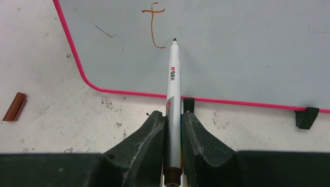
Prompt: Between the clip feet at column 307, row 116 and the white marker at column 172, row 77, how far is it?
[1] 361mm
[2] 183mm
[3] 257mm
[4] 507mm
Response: 2

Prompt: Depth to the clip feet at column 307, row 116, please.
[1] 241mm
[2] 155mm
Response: 1

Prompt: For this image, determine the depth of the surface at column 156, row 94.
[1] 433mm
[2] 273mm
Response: 2

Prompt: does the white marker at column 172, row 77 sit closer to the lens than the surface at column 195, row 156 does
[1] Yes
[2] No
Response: 2

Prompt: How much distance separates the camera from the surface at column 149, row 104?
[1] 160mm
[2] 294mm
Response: 2

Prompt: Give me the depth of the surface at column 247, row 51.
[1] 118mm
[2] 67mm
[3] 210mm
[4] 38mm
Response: 3

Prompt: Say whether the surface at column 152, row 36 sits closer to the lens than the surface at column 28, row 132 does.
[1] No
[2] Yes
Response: 2

